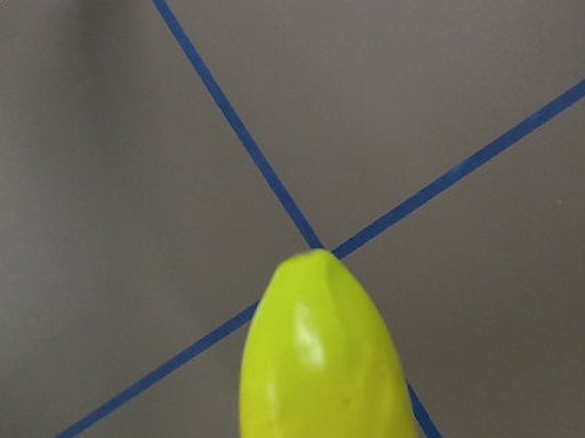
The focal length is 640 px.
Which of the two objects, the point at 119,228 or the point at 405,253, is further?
the point at 119,228

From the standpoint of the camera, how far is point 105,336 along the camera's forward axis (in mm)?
591

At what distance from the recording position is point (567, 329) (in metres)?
0.452

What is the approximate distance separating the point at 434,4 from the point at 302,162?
15.8 centimetres

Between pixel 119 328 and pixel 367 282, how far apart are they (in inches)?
9.29

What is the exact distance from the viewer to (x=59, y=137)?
610 mm

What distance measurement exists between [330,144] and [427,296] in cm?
14.2

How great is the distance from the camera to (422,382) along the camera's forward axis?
19.22 inches

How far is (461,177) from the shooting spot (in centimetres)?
47.9

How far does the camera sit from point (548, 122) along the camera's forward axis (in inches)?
18.03

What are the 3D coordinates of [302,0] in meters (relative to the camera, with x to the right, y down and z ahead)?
(0.008, -0.178, 0.525)

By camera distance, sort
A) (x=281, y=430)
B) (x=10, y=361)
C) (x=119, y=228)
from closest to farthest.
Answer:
(x=281, y=430) < (x=119, y=228) < (x=10, y=361)

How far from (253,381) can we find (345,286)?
2.9cm

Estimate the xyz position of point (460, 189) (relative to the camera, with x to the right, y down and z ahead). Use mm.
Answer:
(125, -22, 479)

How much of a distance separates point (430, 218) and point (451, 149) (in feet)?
0.176

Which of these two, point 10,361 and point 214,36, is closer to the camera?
point 214,36

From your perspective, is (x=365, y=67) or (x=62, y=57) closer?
(x=365, y=67)

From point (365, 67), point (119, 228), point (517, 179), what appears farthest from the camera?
point (119, 228)

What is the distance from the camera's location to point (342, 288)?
142 millimetres

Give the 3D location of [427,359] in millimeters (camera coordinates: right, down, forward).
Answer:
(103, 106, 487)

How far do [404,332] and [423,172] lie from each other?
124 mm

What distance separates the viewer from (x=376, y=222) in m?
0.502

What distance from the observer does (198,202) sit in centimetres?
55.7
